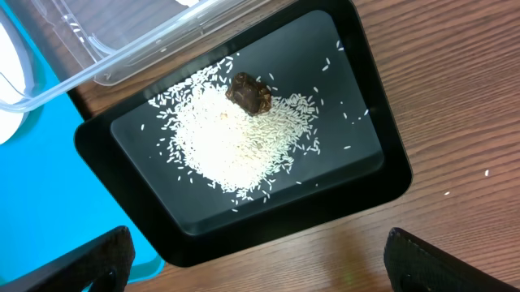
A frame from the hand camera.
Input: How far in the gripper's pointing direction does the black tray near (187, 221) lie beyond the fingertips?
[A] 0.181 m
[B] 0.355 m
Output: [A] 0.181 m
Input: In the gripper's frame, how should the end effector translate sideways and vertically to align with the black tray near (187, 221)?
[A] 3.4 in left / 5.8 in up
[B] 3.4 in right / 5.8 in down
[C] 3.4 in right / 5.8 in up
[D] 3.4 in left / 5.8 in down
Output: [D] 3.4 in left / 5.8 in down
